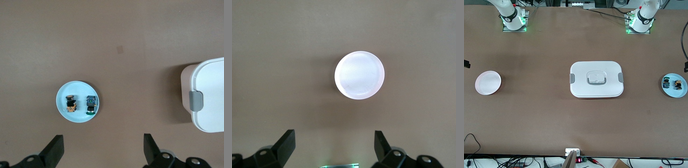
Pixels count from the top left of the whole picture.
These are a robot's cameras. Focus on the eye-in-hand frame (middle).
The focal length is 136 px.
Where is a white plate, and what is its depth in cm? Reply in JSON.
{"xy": [359, 75], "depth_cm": 51.5}
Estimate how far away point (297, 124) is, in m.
0.574
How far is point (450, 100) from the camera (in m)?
0.568
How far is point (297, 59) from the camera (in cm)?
48.9
